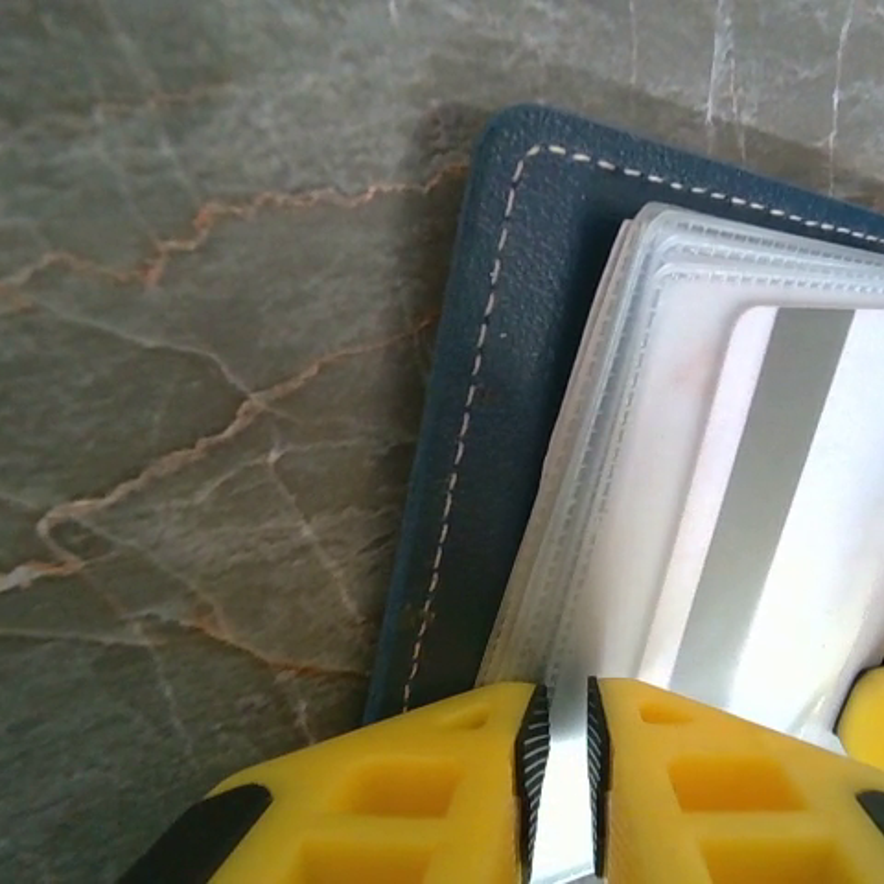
Hand cam up/down from the gripper axis for the card holder seen at column 465, row 367:
up
the card holder seen at column 465, row 367 lateral offset from jaws (cm; use signs: + is right):
-1.0
